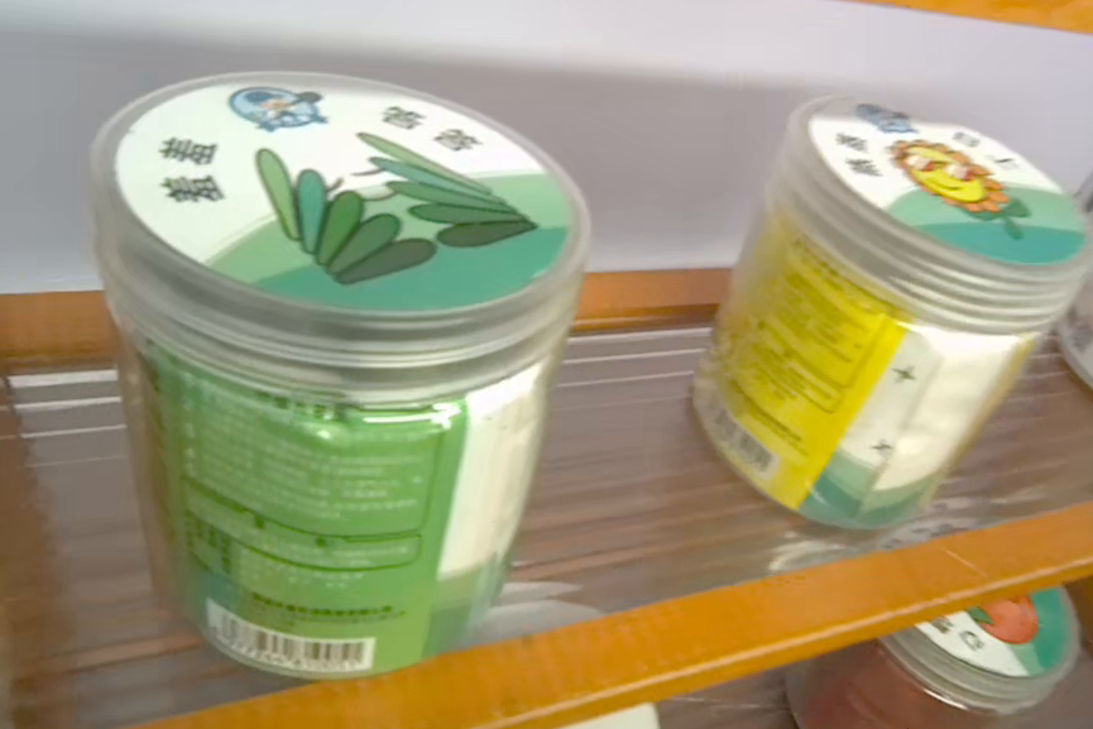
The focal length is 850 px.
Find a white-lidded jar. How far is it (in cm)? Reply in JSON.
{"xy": [910, 272], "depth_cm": 20.0}
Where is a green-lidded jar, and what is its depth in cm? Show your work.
Position in the image: (338, 235)
Edge pixels: (122, 386), (558, 358)
Size in the image = √((558 − 122)² + (386 − 358)²) = 437 px
Actual size ≈ 7.9 cm
Distance from the camera = focal length × actual size / size in the image = 850 × 7.9 / 437 = 15.4 cm
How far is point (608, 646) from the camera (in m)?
0.20
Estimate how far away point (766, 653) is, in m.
0.21
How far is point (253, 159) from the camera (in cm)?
15.3
